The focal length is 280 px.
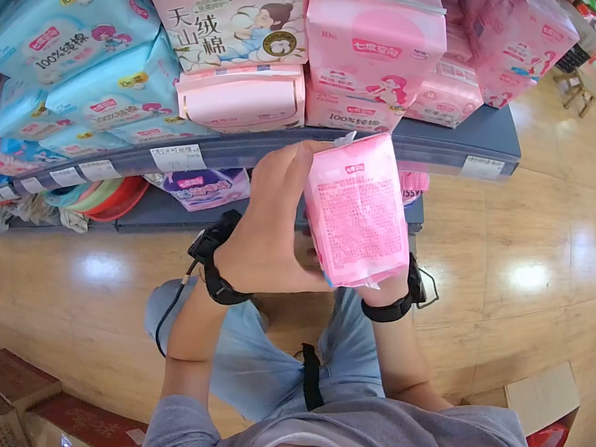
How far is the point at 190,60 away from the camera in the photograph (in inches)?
6.65

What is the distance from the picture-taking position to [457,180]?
821mm

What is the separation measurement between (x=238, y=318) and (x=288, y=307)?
356 millimetres

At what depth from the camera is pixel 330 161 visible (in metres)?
0.18

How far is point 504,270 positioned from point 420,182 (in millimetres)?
596

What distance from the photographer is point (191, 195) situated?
591mm

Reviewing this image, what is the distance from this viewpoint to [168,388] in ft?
0.94

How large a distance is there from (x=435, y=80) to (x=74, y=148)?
0.42 meters

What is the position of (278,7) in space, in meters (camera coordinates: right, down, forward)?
(-0.012, -0.133, 0.132)

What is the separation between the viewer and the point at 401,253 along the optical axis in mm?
197

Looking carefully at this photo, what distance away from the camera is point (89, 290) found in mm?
836

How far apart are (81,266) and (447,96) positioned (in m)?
1.25

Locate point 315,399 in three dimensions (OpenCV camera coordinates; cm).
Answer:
(3.2, 30.6, 41.4)

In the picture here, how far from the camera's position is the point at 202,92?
0.602ft

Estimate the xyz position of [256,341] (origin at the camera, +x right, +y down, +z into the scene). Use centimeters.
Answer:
(-7.7, 21.5, 47.2)

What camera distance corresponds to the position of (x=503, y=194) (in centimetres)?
82.4

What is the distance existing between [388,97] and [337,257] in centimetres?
13.1

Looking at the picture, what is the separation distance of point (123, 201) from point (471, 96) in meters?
0.79
